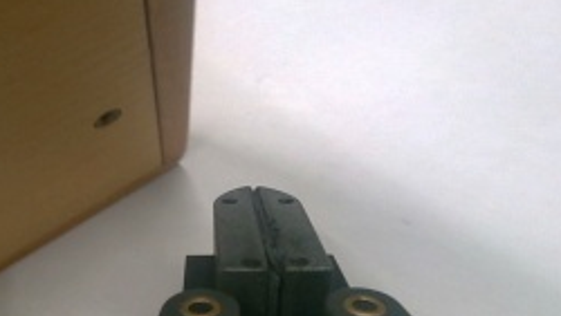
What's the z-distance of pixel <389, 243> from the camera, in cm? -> 14.1
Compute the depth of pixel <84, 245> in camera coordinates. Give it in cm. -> 14.2
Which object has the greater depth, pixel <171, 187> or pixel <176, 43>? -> pixel <171, 187>
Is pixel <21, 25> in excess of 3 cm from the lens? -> yes
